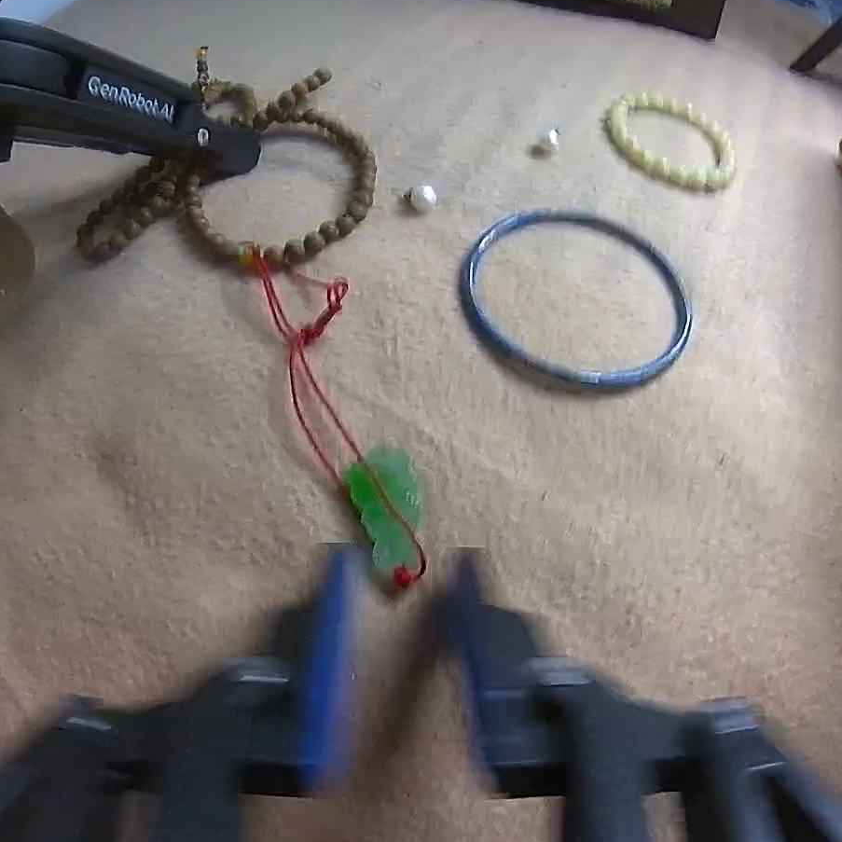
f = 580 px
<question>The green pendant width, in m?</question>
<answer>~0.015 m</answer>
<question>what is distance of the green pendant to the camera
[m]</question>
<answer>~0.133 m</answer>
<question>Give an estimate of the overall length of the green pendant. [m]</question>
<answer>~0.031 m</answer>
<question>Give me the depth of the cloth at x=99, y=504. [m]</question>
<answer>~0.145 m</answer>
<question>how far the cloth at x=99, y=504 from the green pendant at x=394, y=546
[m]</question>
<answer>~0.084 m</answer>
